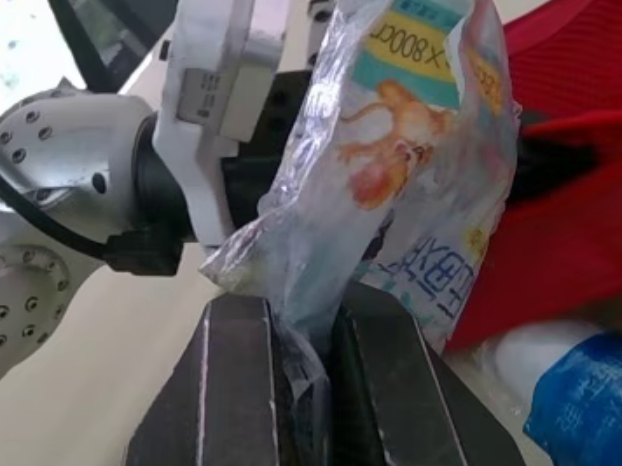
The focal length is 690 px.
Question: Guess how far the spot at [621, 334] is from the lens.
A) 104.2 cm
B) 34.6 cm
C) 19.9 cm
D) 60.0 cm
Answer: C) 19.9 cm

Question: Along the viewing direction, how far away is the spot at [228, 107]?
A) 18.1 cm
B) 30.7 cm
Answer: A) 18.1 cm

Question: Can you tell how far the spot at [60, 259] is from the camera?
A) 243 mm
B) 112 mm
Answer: A) 243 mm

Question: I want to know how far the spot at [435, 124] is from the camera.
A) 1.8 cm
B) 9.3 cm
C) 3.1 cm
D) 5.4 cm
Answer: B) 9.3 cm

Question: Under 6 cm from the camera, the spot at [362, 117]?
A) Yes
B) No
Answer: B) No

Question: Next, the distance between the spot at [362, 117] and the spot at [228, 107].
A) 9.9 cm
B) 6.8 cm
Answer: A) 9.9 cm

